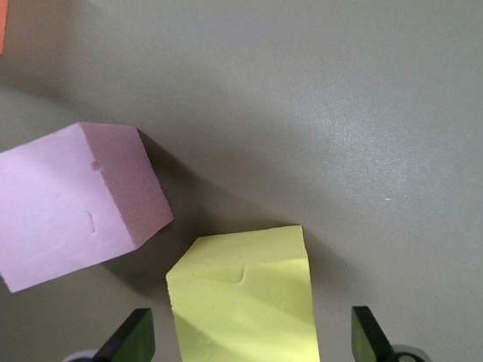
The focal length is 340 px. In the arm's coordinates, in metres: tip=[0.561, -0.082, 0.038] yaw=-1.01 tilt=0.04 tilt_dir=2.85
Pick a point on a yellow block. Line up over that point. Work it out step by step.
Yellow block: pixel (241, 290)
Spot straight below the gripper: (253, 311)
Gap right in the image ≈ -0.004 m
Gap up in the image ≈ 0.019 m
Image right, in the arm's axes = (cos(yaw), sin(yaw)) = (cos(-1.01), sin(-1.01)) = (0.532, -0.847)
Image up, in the arm's axes = (-sin(yaw), cos(yaw)) = (0.847, 0.532)
Move = gap right × image right + gap up × image up = -0.004 × (0.532, -0.847) + 0.019 × (0.847, 0.532) = (0.014, 0.013) m
Goal = tip + move = (0.561, -0.082) + (0.014, 0.013) = (0.575, -0.069) m
Length of the move = √(0.014² + 0.013²) = 0.019 m
Lined up to begin with (within 0.02 m)? 0.019 < 0.02, so yes
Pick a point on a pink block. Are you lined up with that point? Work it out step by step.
Pink block: pixel (80, 201)
Spot straight below the gripper: (253, 311)
Gap right in the image ≈ -0.071 m
Gap up in the image ≈ 0.058 m
Image right, in the arm's axes = (cos(yaw), sin(yaw)) = (cos(-1.01), sin(-1.01)) = (0.532, -0.847)
Image up, in the arm's axes = (-sin(yaw), cos(yaw)) = (0.847, 0.532)
Move = gap right × image right + gap up × image up = -0.071 × (0.532, -0.847) + 0.058 × (0.847, 0.532) = (0.011, 0.091) m
Goal = tip + move = (0.561, -0.082) + (0.011, 0.091) = (0.572, 0.009) m
Length of the move = √(0.011² + 0.091²) = 0.092 m
Lined up (within 0.02 m)? 0.092 ≥ 0.02, so no
